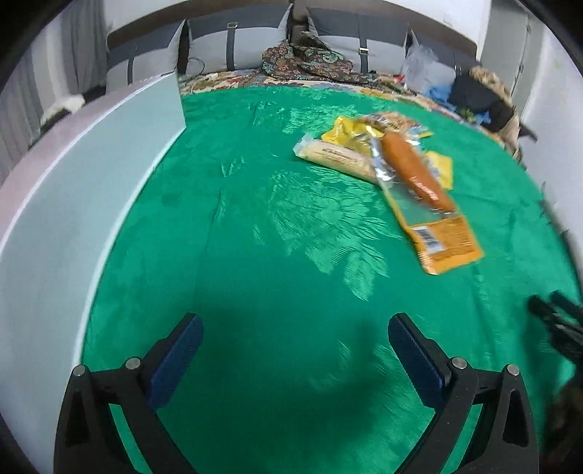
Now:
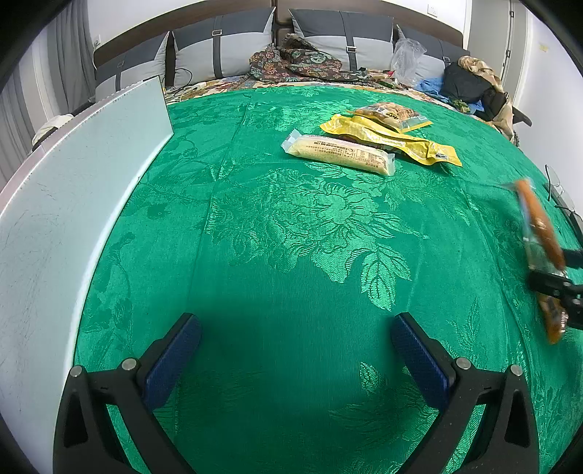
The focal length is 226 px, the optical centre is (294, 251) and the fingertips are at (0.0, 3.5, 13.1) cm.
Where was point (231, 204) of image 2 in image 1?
[238, 199]
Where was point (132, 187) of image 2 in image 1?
[147, 177]
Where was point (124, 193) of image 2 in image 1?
[140, 181]
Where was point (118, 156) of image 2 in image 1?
[137, 146]
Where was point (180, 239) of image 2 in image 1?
[189, 228]
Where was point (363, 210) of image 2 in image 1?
[354, 213]
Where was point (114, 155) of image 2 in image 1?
[133, 145]
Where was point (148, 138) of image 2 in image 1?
[163, 131]
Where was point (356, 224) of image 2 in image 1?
[345, 225]
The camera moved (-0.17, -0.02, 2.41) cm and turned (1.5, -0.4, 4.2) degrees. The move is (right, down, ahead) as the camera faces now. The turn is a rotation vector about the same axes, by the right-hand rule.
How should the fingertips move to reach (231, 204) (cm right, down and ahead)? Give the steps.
Match in image 1: (238, 199)
Lens distortion: small
With the camera's turn undone = (238, 199) rotated by (-1.5, 0.4, -4.2) degrees = (237, 209)
Disparity in x = 237 - 231 = 6 px, too small to triangulate
Estimated depth ≈ 16.8 cm
Right of the camera ≈ -4.9 cm
Down from the camera ≈ -3.7 cm
Offset = (right, down, depth) - fingertips = (-4.9, -3.7, 16.8) - (0.0, 3.5, 13.1) = (-4.9, -7.2, 3.7) cm
Between the fingers? no
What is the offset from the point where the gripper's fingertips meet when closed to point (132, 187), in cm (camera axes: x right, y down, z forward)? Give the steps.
Match in image 1: (147, 177)
Lens distortion: too large to triangulate
Estimated depth ≈ 18.7 cm
Right of the camera ≈ -17.1 cm
Down from the camera ≈ -6.8 cm
Offset = (right, down, depth) - fingertips = (-17.1, -6.8, 18.7) - (0.0, 3.5, 13.1) = (-17.1, -10.3, 5.6) cm
Between the fingers? no
